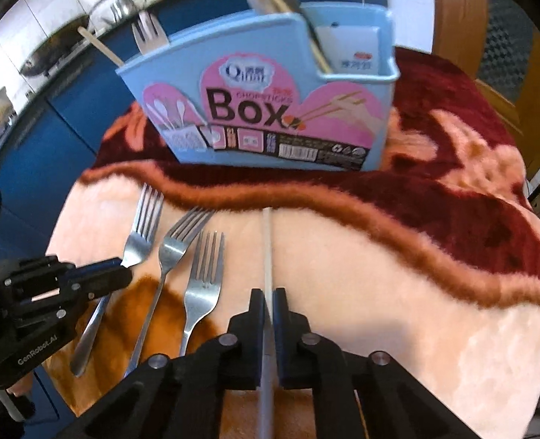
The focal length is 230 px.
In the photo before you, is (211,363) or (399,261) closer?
(211,363)

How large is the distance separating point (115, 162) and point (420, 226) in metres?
0.332

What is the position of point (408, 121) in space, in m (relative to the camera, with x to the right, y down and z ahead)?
(0.128, -0.093, 0.169)

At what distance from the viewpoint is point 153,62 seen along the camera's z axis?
105mm

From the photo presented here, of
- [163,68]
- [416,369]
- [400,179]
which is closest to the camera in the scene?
[416,369]

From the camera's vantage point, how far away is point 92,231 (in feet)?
0.623

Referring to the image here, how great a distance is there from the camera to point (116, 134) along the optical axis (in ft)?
0.919

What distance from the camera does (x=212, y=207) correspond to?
0.163 metres

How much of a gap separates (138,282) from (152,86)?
14.5 centimetres

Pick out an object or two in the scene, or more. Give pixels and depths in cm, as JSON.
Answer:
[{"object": "thin white chopstick", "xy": [267, 247], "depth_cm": 13.7}, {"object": "plush blanket", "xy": [414, 284], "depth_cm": 10.7}]

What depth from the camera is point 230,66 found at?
10.4 centimetres

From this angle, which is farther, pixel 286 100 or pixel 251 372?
pixel 286 100

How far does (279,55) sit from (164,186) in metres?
0.146

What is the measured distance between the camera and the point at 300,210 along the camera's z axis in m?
0.145

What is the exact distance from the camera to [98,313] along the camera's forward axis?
137 mm

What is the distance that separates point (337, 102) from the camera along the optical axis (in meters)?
0.112

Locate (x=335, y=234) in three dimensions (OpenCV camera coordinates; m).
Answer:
(0.039, 0.009, 0.132)
